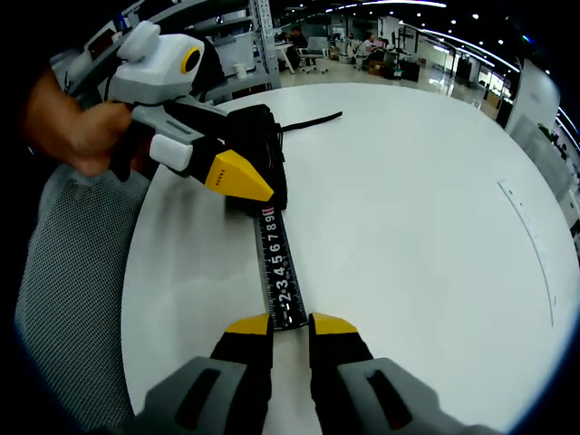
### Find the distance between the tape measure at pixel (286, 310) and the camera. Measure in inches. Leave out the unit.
4

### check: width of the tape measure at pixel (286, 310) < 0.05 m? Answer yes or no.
yes

